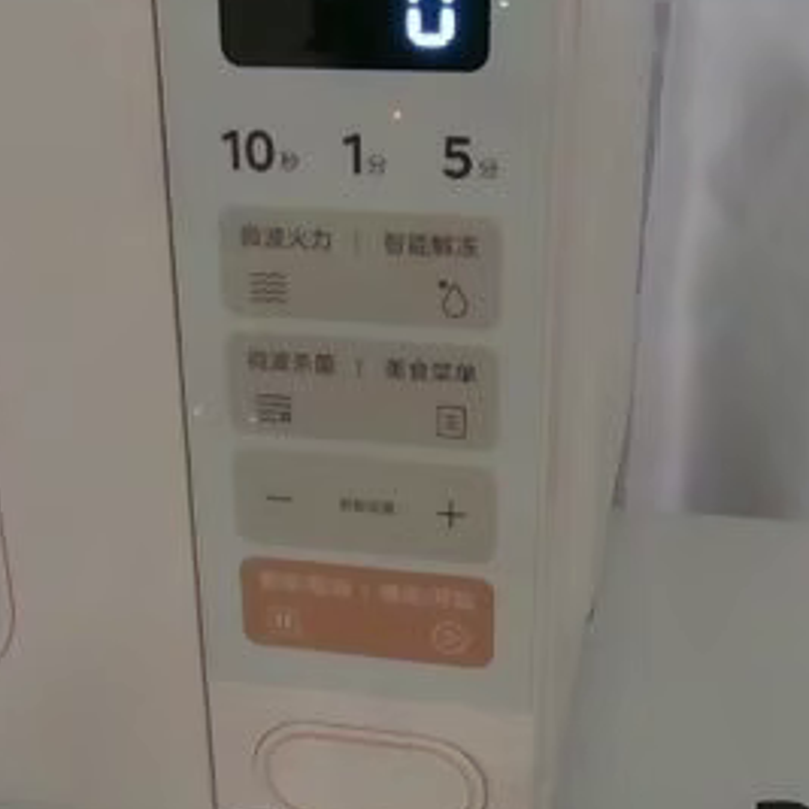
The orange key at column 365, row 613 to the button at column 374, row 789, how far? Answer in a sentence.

As the crow flies, the orange key to the button is 49 mm.

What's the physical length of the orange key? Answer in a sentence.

The longest measurement of the orange key is around 58 mm.

